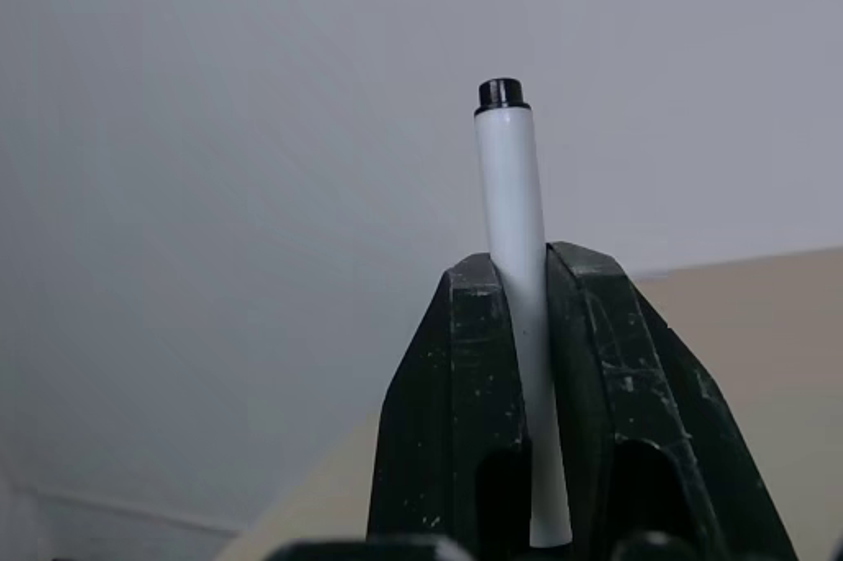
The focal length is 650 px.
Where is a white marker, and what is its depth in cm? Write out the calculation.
Position in the image: (514, 230)
Opposite edges: (499, 78), (547, 547)
Span in the image = √((547 − 499)² + (547 − 78)²) = 471 px
Real span ≈ 6.4 cm
Distance = focal length × real span ÷ span in the image = 650 × 6.4 ÷ 471 = 8.8 cm
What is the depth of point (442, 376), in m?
0.066
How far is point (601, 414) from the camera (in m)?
0.061
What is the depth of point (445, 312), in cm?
7.5
